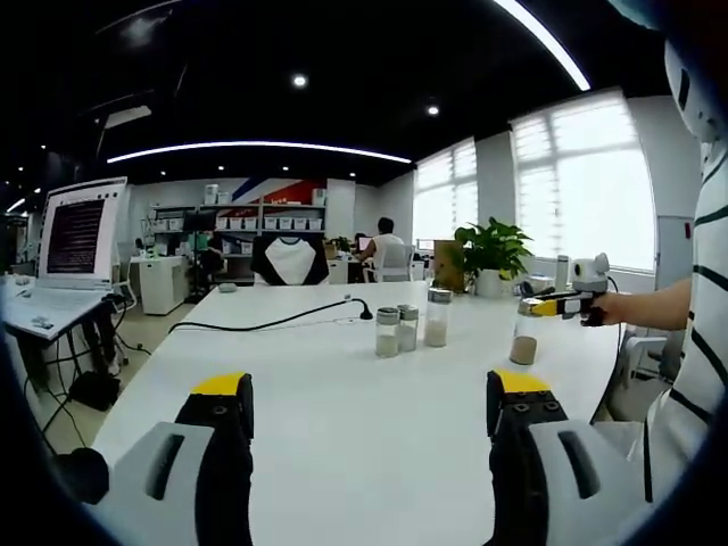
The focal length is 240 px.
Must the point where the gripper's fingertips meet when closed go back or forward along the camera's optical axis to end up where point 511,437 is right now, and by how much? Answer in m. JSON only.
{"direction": "back", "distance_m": 0.068}

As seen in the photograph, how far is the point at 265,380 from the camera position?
0.31 metres

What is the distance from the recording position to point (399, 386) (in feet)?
1.09

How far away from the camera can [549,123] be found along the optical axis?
1.71 metres

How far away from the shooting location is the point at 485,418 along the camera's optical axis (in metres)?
0.24

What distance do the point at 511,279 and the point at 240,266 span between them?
15.985ft

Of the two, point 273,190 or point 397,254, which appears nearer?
point 397,254

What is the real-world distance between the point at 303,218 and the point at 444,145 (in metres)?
3.23

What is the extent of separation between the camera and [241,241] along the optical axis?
449.4 cm

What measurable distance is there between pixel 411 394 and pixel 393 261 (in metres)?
2.53

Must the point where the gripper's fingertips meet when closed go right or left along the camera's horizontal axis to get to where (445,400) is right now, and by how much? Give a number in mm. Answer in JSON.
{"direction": "right", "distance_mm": 105}

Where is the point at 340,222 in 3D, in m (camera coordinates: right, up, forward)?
(-0.709, 1.065, 5.284)

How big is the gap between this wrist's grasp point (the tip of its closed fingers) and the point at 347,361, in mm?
310

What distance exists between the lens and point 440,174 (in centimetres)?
375.3

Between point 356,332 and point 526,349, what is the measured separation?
0.38 metres

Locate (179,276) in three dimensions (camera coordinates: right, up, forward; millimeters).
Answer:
(-2927, -112, 2746)

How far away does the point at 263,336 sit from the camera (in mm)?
489

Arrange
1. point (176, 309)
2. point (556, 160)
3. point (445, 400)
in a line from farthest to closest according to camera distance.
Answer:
point (176, 309)
point (556, 160)
point (445, 400)

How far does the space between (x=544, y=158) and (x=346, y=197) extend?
4.29 metres

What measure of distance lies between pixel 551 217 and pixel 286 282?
2537 millimetres

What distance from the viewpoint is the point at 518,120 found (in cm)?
211.2

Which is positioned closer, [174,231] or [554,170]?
[554,170]

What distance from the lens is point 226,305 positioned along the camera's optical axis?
70.2cm

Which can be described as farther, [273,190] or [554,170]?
[273,190]

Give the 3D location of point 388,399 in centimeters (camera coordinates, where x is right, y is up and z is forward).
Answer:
(2.3, -18.0, 29.4)

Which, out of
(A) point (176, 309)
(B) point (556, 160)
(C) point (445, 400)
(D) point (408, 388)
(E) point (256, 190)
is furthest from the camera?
(E) point (256, 190)

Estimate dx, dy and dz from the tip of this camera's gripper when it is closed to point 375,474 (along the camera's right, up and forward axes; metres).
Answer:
(0.006, -0.141, 0.037)
